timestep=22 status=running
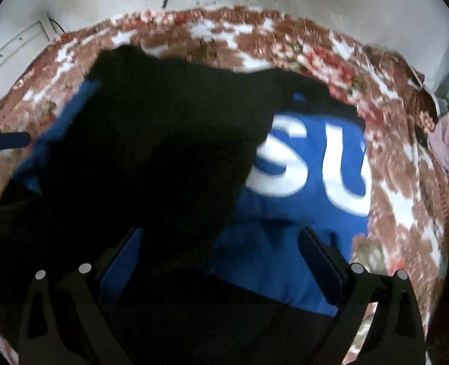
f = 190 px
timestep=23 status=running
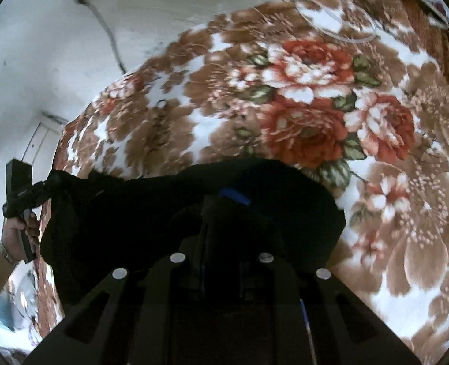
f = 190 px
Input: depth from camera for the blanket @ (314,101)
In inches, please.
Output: 10.1 in
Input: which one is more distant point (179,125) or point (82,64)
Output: point (82,64)
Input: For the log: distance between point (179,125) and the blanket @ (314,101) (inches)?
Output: 10.5 in
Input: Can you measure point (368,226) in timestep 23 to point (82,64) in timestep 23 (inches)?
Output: 38.0 in
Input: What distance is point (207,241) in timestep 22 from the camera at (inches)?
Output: 6.1 in
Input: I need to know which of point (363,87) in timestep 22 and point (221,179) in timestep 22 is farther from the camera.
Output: point (363,87) in timestep 22
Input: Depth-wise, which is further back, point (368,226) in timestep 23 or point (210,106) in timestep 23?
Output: point (210,106) in timestep 23
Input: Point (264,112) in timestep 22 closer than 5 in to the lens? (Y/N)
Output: N
